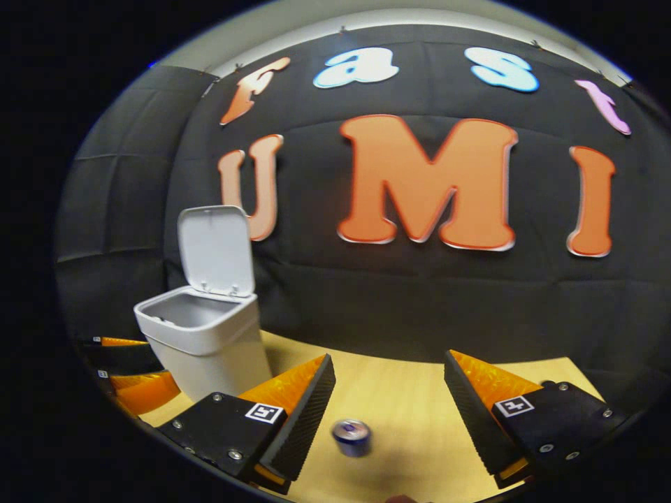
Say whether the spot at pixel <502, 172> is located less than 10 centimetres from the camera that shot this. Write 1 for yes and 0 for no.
0
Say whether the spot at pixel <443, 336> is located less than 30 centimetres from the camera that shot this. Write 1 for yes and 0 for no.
0
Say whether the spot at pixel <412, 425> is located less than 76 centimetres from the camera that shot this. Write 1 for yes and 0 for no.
1
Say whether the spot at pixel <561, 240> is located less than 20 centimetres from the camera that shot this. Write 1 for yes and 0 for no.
0
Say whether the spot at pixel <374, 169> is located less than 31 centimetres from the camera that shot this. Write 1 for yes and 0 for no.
0
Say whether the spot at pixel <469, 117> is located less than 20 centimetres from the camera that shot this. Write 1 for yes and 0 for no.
0
